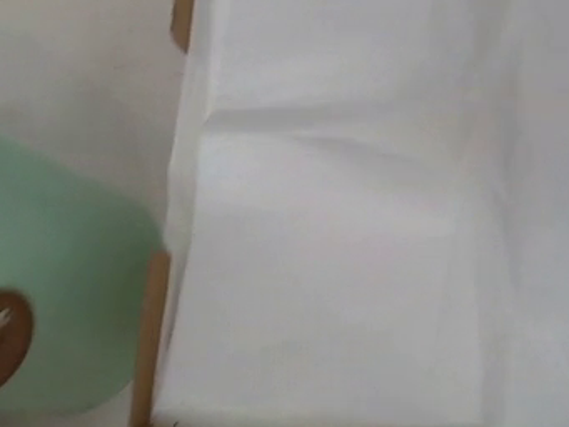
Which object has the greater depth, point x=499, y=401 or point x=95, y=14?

point x=95, y=14

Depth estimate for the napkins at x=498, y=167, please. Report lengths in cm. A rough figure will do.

20

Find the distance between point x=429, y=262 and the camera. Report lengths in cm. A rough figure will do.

20

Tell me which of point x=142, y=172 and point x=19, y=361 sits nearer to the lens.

point x=19, y=361

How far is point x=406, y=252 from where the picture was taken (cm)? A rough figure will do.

20

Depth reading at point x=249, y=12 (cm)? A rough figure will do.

25

